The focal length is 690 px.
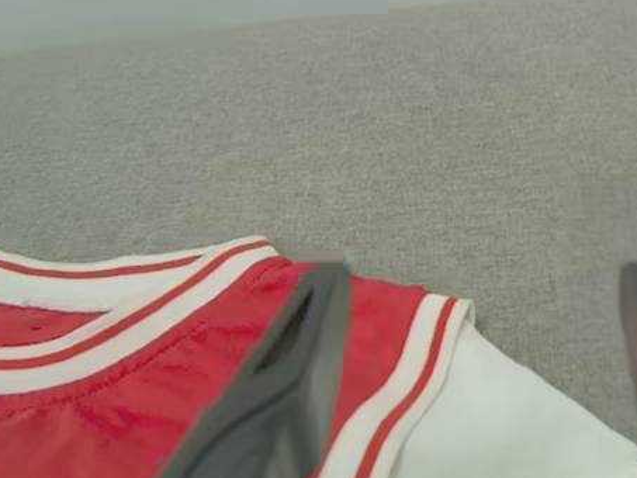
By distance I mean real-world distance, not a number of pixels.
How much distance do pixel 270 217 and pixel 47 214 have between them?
99mm

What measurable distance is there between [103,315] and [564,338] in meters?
0.155

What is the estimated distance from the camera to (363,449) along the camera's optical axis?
184mm

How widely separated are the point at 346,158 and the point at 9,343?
136mm

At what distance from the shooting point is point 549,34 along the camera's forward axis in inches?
13.13

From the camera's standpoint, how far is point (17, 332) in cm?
25.8

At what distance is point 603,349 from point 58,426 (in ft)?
0.533

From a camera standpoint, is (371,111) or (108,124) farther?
(108,124)

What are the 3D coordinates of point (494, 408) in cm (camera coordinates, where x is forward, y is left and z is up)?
(18.6, -4.8, -4.7)

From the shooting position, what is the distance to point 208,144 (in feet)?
1.056

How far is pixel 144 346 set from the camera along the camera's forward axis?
0.768 feet

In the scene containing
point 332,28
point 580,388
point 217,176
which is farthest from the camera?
point 332,28

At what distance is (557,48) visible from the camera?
0.320m

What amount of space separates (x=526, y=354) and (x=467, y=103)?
5.45 inches

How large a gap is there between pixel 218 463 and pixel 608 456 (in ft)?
0.432

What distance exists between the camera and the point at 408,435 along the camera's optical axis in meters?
0.187

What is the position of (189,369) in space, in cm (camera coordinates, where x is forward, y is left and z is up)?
(22.3, 3.8, -4.0)

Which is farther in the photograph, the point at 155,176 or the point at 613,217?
the point at 155,176

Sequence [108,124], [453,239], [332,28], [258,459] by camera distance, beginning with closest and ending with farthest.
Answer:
[258,459]
[453,239]
[108,124]
[332,28]

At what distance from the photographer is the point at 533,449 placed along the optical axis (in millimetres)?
178

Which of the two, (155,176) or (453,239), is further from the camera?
(155,176)

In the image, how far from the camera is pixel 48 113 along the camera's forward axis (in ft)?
1.258

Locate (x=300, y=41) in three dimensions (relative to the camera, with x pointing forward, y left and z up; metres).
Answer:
(0.391, 0.009, 0.109)
